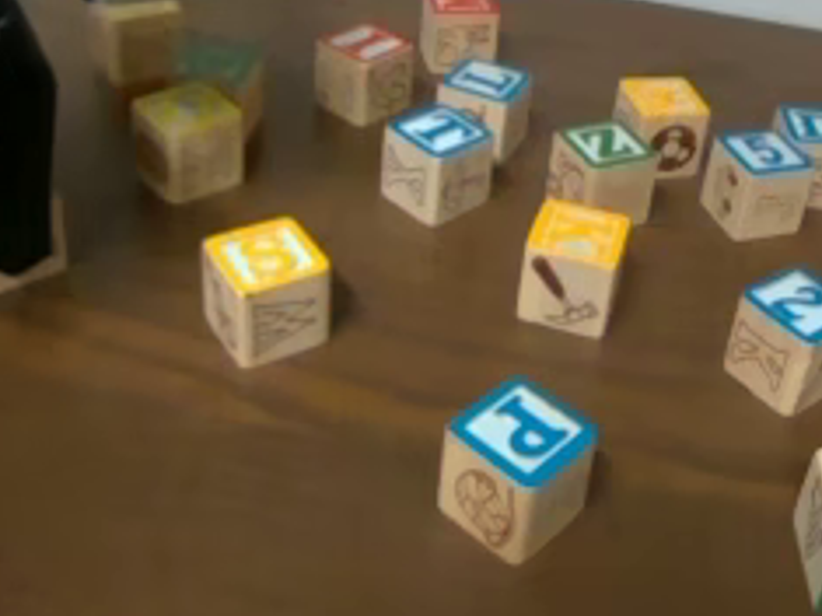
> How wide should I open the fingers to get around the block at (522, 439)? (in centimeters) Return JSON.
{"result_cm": 4.4}
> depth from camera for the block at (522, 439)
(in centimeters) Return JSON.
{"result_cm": 29.5}
